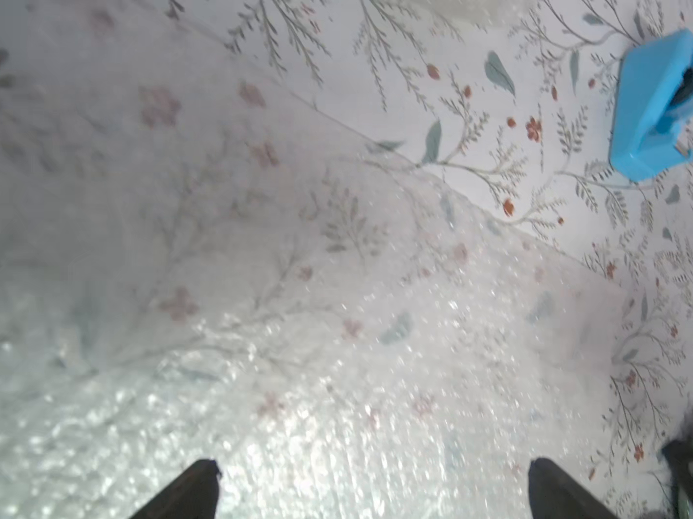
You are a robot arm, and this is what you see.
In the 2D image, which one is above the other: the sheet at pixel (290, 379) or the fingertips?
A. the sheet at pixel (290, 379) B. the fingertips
A.
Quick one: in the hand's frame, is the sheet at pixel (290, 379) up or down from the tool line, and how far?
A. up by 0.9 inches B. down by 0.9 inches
B.
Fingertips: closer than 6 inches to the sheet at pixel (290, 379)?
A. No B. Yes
B.
